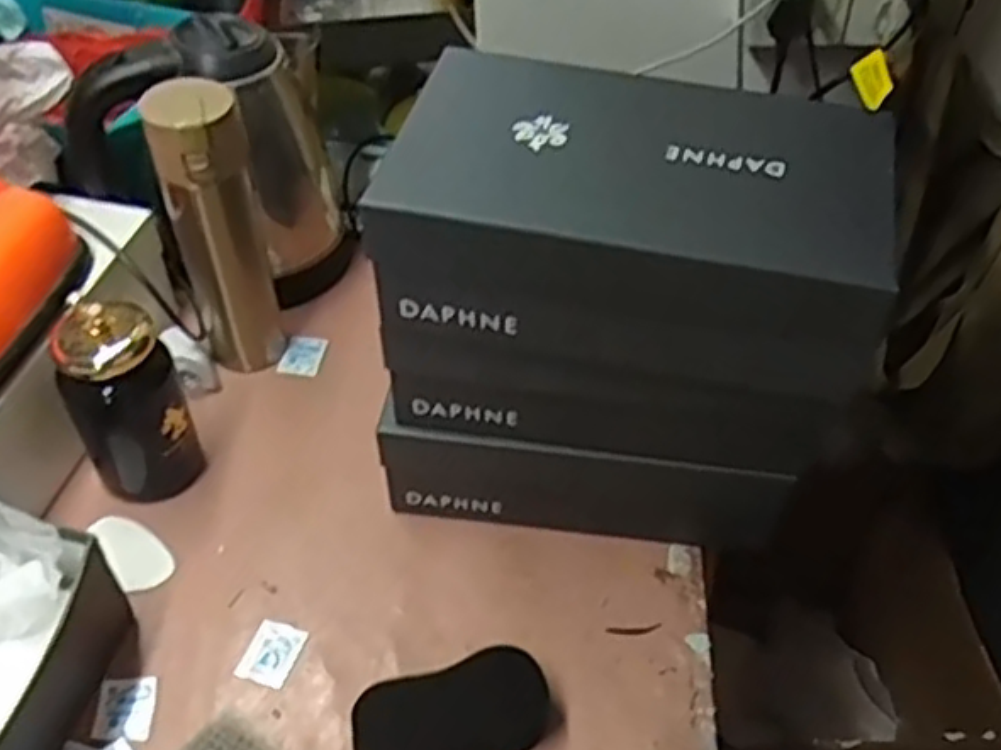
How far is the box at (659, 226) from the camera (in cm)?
61.3
